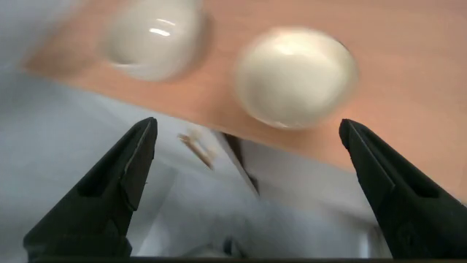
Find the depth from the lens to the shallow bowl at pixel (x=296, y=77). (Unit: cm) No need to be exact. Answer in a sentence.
The range from the camera to the shallow bowl at pixel (x=296, y=77) is 31 cm.

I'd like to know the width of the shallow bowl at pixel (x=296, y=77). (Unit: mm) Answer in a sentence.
The true width of the shallow bowl at pixel (x=296, y=77) is 138 mm.

